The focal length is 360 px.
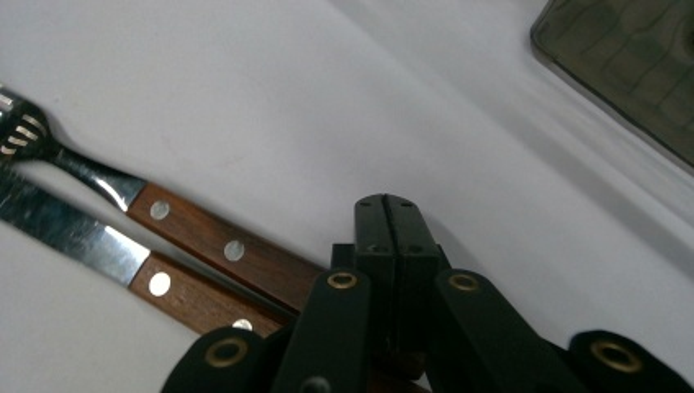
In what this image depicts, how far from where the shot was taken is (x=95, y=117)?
12.5cm

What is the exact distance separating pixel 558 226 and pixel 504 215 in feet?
0.056

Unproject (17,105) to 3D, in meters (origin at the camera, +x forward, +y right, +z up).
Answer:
(0.127, -0.118, 0.033)

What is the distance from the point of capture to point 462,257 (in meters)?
0.109

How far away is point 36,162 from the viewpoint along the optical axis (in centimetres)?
12.0

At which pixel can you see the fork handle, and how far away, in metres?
(221, 246), 0.091 metres

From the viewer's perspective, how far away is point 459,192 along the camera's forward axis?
0.115 metres

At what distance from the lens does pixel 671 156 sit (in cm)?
11.7

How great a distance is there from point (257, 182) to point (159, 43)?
7.0 centimetres

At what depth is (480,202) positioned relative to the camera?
0.375 feet

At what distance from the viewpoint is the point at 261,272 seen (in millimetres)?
86

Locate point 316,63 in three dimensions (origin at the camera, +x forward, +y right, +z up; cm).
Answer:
(13.0, -1.1, 4.9)

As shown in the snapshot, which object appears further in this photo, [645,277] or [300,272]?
[645,277]

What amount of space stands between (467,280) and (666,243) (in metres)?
0.087

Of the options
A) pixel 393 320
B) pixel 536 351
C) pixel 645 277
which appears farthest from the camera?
pixel 645 277

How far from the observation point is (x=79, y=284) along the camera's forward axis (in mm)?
107

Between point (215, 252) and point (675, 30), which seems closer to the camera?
point (215, 252)

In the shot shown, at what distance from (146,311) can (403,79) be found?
113 mm
